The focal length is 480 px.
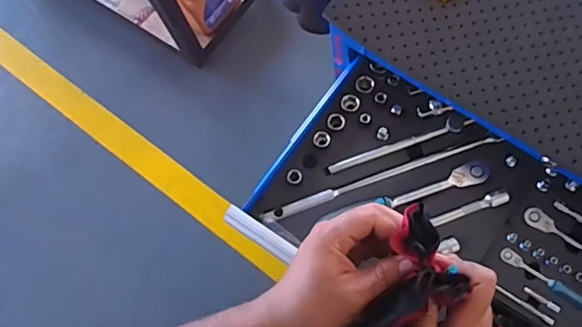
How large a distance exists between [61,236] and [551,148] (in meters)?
1.655

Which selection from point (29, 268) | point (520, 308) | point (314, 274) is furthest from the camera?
point (29, 268)

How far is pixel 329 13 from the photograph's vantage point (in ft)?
2.072

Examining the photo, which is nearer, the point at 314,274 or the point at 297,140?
the point at 314,274

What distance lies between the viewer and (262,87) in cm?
174.8

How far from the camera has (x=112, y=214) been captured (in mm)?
1792

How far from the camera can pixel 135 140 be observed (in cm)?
181.1

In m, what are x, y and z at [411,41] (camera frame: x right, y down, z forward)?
(0.156, -0.156, 0.616)

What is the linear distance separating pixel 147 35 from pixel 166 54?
0.352 ft

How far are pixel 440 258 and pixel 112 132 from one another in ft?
5.370

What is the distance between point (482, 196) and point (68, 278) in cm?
155.8

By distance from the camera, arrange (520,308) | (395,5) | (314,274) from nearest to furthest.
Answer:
1. (314,274)
2. (520,308)
3. (395,5)

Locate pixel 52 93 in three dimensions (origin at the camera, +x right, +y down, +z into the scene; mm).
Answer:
(-819, -240, 1862)

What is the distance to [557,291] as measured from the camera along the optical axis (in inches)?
22.01

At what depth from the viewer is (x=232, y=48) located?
69.66 inches

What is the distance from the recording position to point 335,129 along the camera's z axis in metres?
0.667

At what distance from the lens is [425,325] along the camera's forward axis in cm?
36.0

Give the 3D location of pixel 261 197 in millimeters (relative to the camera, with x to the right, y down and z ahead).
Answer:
(-36, 46, 647)

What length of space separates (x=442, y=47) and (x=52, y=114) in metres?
1.587

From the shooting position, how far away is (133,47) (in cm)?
189.8

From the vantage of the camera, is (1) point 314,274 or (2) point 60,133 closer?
(1) point 314,274

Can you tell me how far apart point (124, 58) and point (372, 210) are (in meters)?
1.727

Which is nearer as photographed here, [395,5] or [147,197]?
[395,5]
